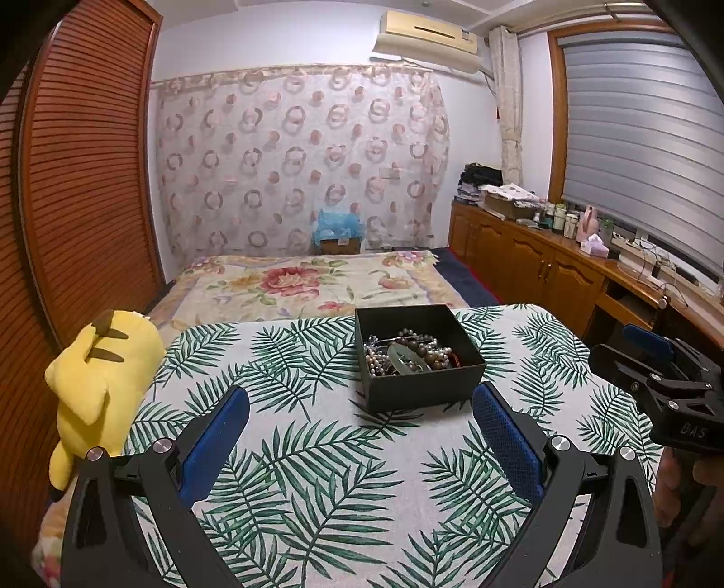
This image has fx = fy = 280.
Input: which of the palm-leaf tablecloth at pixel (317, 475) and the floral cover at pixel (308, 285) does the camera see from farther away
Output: floral cover
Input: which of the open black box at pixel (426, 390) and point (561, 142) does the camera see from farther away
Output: point (561, 142)
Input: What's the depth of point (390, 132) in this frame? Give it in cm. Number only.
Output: 184
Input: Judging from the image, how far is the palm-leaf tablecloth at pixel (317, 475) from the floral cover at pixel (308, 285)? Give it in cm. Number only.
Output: 103
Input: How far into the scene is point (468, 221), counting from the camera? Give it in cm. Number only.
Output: 203
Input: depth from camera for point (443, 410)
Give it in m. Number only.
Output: 0.29
